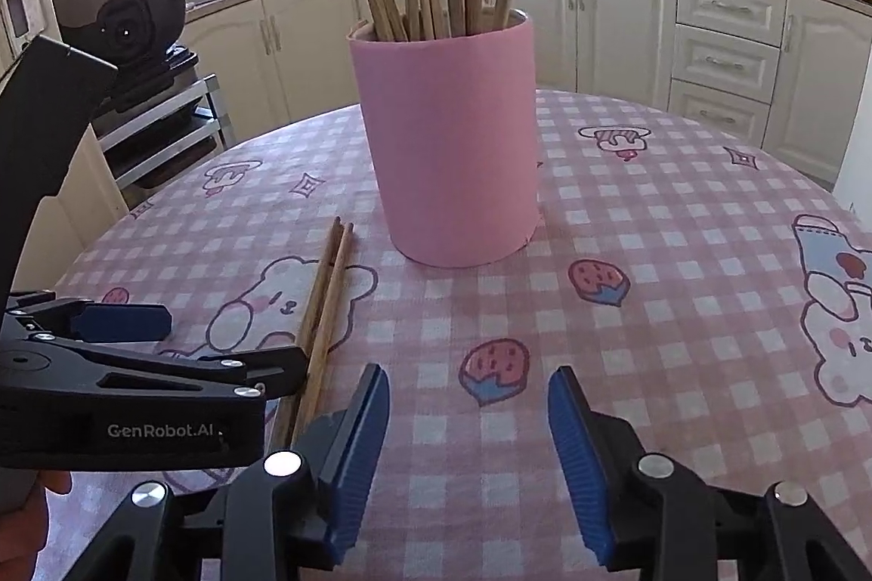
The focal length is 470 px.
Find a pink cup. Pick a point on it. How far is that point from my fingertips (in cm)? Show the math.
Where the fingertips would meet: at (470, 389), depth ≈ 12.9 cm
Pink cup: at (449, 108), depth ≈ 16.9 cm
Forward = object depth - fingertip depth = 16.9 - 12.9 = 4.0 cm
Right of the fingertips ≈ -0.8 cm
Down from the fingertips ≈ -9.4 cm
Straight-line distance = sqrt(forward^2 + right^2 + down^2) = sqrt(4.0^2 + (-0.8)^2 + (-9.4)^2) = 10.2 cm
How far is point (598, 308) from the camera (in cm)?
19.2
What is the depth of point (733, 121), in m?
1.488
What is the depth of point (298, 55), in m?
1.573
